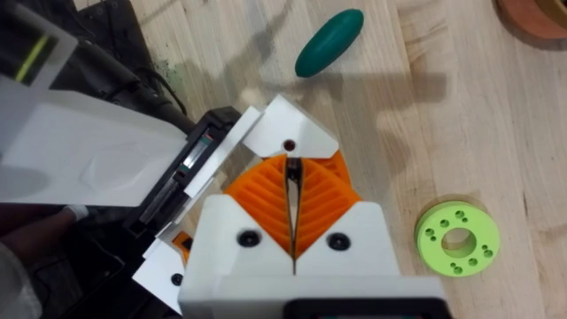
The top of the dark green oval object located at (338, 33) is 3.4 centimetres above the work surface.
